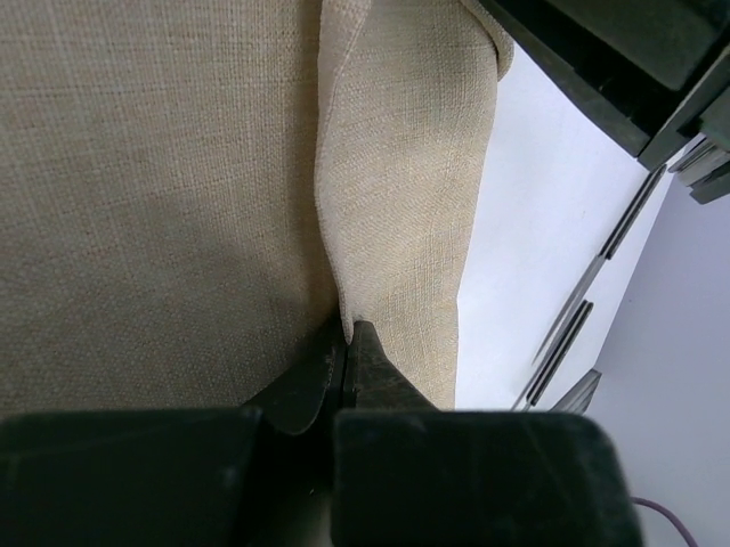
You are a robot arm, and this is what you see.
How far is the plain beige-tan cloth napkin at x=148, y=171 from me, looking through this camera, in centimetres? 8.9 centimetres
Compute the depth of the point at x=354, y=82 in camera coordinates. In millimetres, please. 112 millimetres
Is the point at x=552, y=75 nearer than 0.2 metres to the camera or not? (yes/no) Yes
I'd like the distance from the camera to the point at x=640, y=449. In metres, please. 0.639 metres
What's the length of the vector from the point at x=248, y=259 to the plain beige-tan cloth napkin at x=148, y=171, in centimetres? 3.2 centimetres
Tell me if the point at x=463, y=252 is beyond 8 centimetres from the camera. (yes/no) Yes
